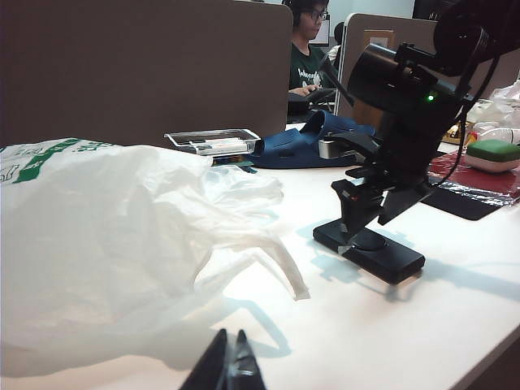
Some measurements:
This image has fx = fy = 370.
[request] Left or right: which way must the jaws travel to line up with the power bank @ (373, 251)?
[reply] For the power bank @ (373, 251), it's right.
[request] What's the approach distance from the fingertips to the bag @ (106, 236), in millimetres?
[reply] About 186 millimetres along the axis.
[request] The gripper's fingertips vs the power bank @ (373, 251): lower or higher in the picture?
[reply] In the picture, the gripper's fingertips appear lower than the power bank @ (373, 251).
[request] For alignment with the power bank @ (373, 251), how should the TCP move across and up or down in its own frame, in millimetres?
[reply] The gripper should go 143 millimetres to the right and 214 millimetres down.
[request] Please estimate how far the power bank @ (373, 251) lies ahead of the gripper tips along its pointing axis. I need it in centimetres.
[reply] Approx. 31.9 centimetres.
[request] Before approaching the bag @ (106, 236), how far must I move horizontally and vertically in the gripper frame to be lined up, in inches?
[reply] The alignment correction needed for the bag @ (106, 236) in the tool frame is 4.9 inches to the left and 3.9 inches down.
